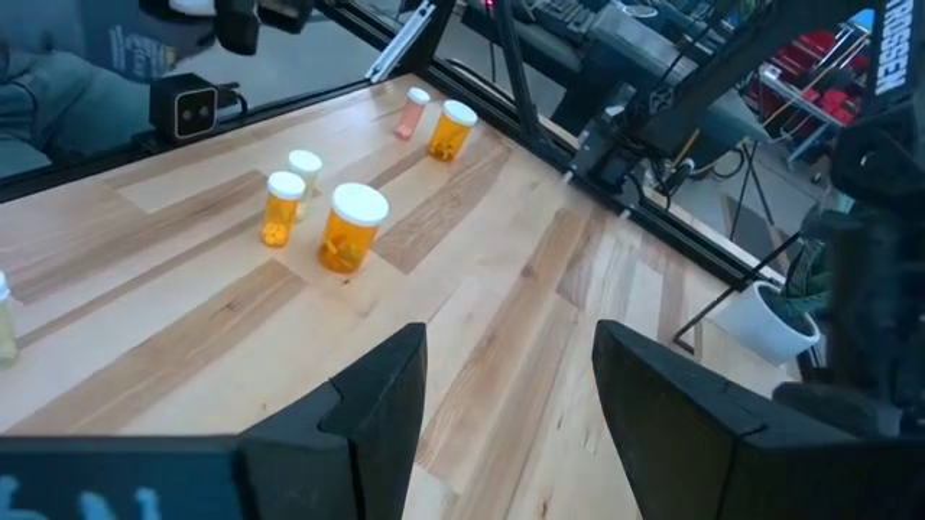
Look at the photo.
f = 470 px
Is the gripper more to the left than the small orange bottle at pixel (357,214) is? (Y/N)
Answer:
N
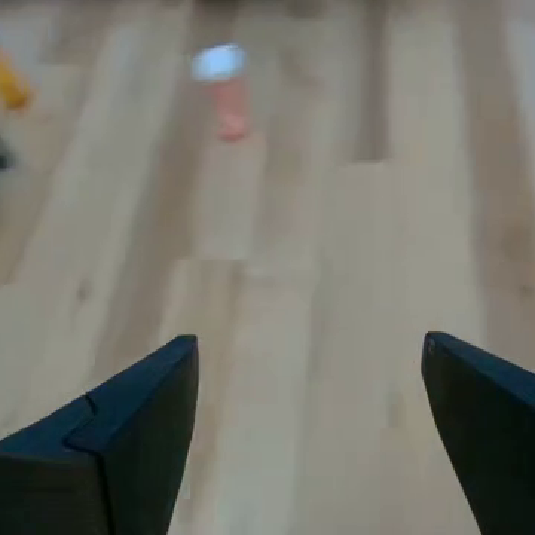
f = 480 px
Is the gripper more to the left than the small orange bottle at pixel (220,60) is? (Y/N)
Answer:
N
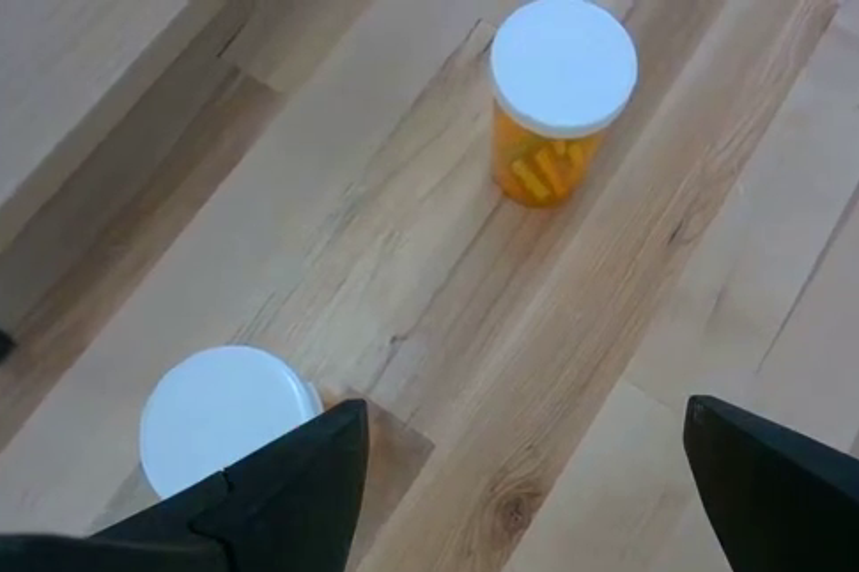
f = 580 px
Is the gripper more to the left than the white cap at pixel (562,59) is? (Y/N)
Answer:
Y
